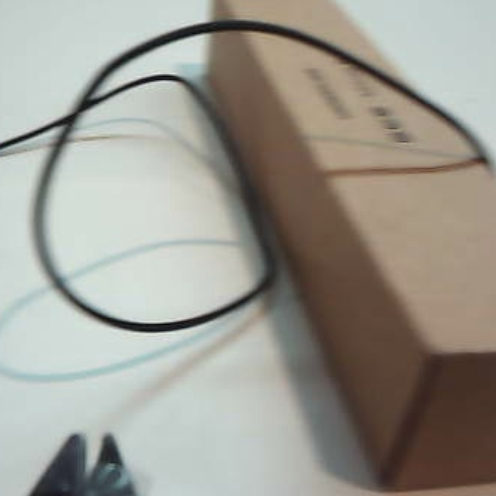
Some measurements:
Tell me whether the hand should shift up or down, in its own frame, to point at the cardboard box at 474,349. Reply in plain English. In the gripper frame, pointing straight at the cardboard box at 474,349 requires the gripper to move down.
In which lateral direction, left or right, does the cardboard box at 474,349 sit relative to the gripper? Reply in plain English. The cardboard box at 474,349 lies to the gripper's right.
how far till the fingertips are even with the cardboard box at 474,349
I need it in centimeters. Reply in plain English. For the fingertips to be even with the cardboard box at 474,349, the arm must advance 7.8 cm.
